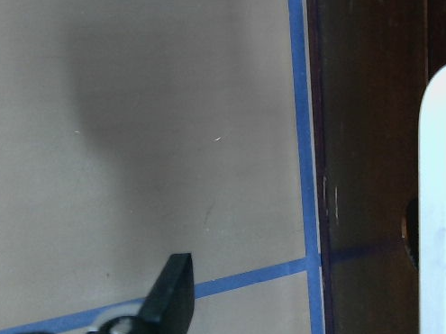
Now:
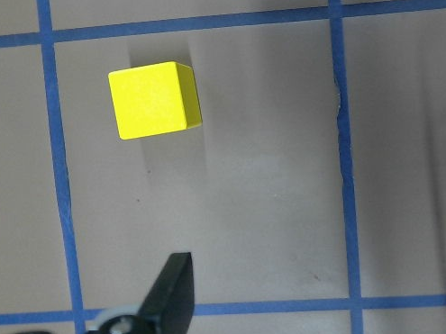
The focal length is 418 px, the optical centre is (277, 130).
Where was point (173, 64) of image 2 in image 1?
out of view
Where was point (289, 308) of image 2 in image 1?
out of view
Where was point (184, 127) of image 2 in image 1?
out of view
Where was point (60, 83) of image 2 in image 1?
out of view
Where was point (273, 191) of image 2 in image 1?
out of view
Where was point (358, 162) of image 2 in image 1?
out of view
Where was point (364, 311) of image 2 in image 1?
out of view
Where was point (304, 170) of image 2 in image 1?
out of view
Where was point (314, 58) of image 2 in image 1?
out of view
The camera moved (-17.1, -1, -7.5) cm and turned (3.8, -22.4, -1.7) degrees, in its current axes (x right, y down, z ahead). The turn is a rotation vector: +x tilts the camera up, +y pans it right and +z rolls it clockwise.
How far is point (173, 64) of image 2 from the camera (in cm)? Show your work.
Same point in image 1: out of view, so can't triangulate
Estimated depth ≈ 29.3 cm
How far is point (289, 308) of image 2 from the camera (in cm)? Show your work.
Same point in image 1: out of view, so can't triangulate
Estimated depth ≈ 34.9 cm
